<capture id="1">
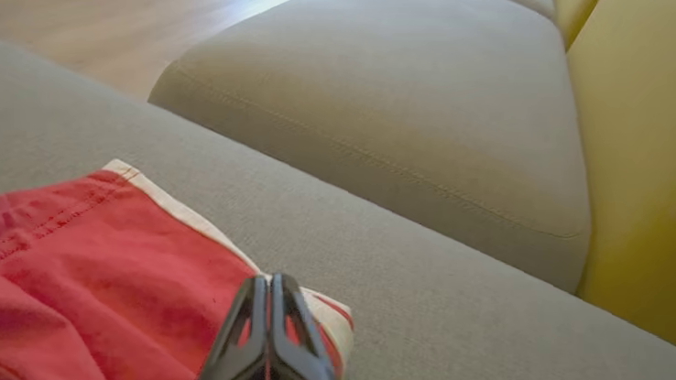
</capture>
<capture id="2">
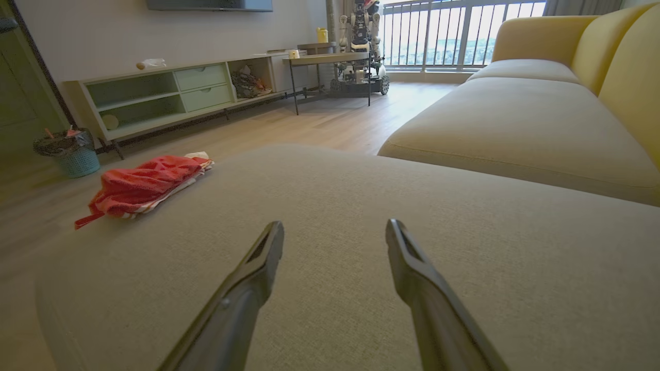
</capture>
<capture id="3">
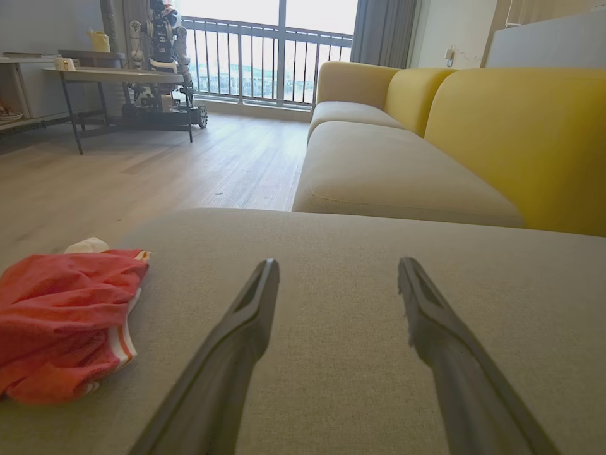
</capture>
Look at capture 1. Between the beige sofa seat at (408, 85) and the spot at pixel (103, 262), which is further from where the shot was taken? the beige sofa seat at (408, 85)
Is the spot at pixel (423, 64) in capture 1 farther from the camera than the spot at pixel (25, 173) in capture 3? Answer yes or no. no
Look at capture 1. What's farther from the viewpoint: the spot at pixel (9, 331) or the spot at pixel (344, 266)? the spot at pixel (344, 266)
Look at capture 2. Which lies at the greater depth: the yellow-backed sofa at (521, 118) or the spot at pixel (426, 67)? the spot at pixel (426, 67)
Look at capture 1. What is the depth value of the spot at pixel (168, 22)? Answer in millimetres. 1577 mm
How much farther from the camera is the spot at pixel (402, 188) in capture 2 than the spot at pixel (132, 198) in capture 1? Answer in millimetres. 137 mm
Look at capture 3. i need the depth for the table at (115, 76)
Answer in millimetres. 1931 mm
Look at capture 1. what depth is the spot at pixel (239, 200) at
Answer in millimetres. 317 mm
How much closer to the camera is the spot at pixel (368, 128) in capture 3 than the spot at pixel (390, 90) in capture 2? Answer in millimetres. 1688 mm
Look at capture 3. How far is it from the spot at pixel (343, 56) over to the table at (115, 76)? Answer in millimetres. 2589 mm
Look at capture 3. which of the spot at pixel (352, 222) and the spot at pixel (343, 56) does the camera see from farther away the spot at pixel (343, 56)
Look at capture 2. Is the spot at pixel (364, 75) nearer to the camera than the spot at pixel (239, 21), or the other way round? the spot at pixel (239, 21)
